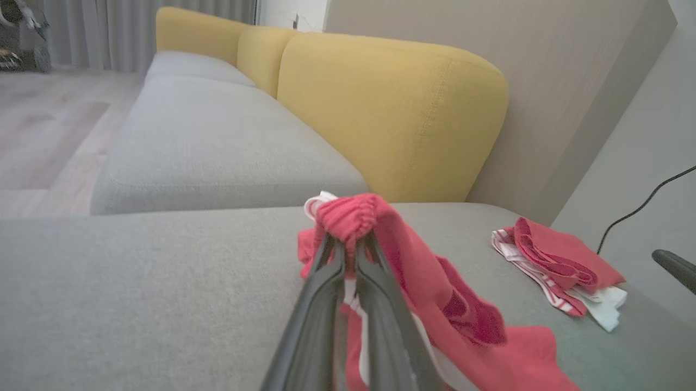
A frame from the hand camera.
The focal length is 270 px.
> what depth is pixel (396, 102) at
about 0.652 meters
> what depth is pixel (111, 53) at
about 2.532 meters
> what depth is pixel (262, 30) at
about 1.720 meters
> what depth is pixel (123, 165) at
about 0.459 meters
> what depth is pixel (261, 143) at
about 0.634 meters
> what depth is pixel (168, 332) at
about 0.194 meters
